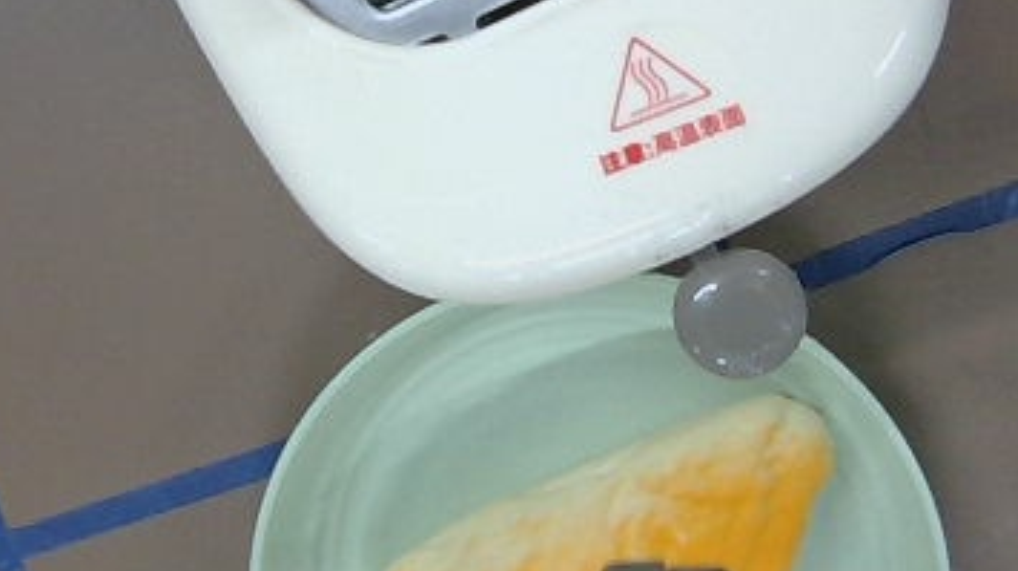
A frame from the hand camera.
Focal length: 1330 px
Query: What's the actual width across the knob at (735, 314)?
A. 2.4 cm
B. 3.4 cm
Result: A
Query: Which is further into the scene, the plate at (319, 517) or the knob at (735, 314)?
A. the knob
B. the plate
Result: B
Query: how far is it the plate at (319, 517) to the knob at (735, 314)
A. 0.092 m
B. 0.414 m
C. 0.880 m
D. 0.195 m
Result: D
